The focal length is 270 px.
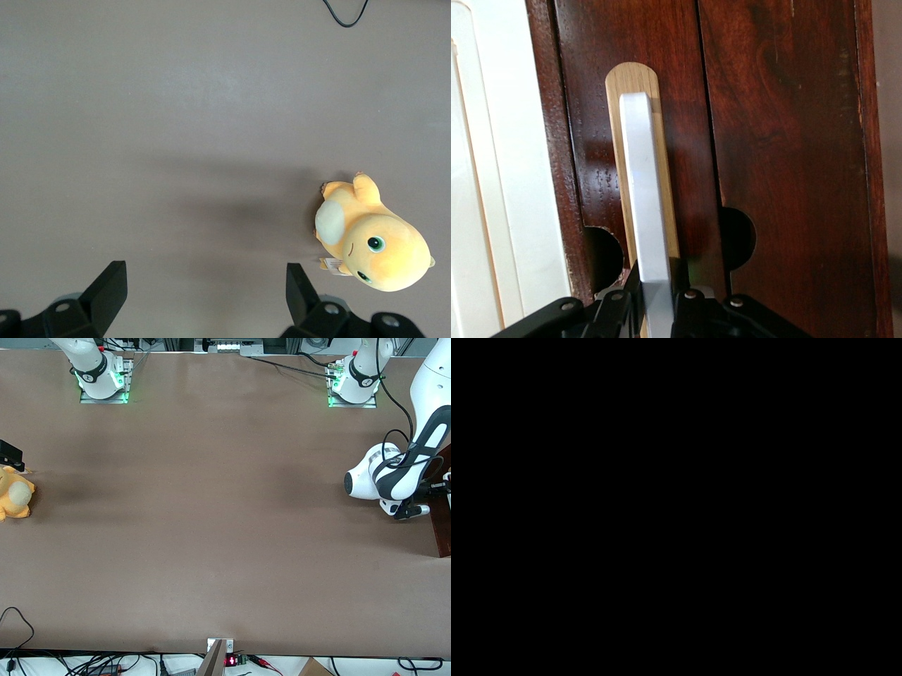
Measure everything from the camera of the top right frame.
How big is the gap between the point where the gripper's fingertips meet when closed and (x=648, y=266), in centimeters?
3.1

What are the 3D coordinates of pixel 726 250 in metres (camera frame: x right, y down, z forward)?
(0.029, 0.047, 0.167)

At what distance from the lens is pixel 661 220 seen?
0.134 m

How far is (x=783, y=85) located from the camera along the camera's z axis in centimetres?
16.0

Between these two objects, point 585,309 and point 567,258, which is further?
point 567,258

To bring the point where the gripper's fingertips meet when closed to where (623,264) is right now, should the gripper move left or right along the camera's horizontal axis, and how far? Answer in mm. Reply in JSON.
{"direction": "left", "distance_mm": 21}

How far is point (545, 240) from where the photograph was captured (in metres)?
0.158

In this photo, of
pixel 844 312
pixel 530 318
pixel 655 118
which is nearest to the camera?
pixel 530 318

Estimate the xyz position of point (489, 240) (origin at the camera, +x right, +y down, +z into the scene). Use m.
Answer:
(-0.108, 0.039, 0.155)

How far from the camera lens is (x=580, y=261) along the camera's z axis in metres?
0.160

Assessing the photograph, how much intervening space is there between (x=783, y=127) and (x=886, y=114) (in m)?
0.063

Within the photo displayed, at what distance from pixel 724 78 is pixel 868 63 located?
87mm

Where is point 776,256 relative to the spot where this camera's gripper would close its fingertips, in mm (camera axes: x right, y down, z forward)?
(73, 0, 6)

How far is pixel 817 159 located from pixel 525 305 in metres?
0.196

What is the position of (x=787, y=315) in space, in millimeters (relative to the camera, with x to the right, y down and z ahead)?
(69, 91, 174)

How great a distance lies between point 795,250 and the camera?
0.170 meters

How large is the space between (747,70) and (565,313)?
0.150m

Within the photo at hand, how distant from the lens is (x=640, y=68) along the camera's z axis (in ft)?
0.494

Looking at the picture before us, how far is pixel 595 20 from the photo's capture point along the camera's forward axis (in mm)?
150

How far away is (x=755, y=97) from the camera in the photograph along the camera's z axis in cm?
15.9

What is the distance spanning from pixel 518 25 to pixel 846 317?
0.264 meters

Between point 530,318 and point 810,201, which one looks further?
point 810,201

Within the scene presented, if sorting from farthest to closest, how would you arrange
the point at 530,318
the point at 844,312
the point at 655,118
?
the point at 844,312
the point at 655,118
the point at 530,318

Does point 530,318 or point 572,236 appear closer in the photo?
point 530,318

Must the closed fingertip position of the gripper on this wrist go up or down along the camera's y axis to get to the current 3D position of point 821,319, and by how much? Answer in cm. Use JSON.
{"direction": "down", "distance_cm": 4.3}

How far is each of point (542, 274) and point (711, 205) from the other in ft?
0.354

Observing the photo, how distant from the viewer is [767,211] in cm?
16.6
